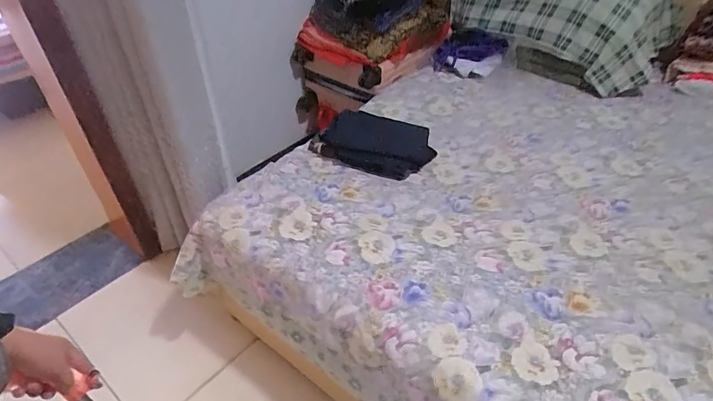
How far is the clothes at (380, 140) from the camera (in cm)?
132.0
